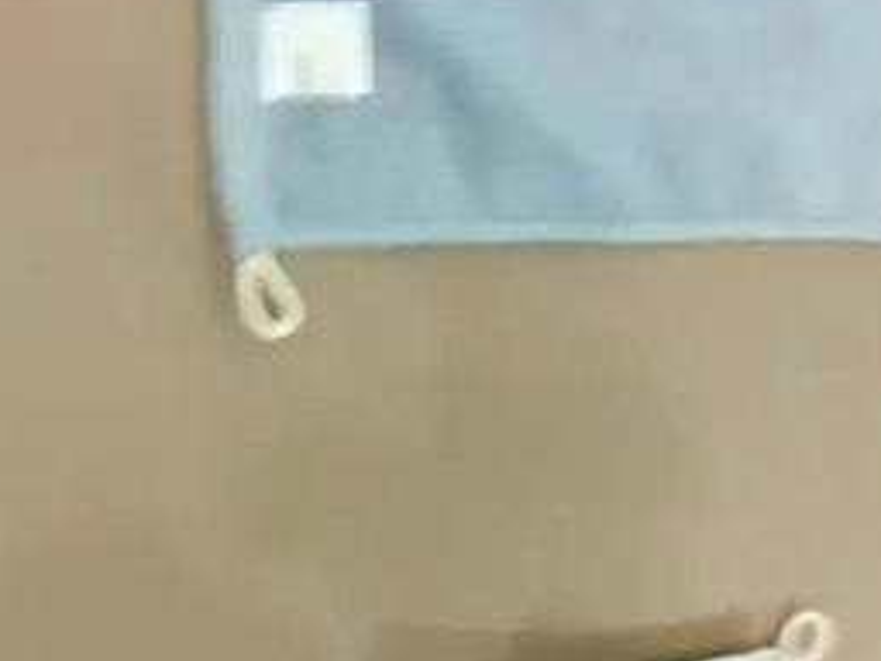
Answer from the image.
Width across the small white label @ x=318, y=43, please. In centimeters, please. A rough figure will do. Somewhere near 4 cm.
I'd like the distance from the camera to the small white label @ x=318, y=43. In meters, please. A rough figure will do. Roughly 0.41 m.
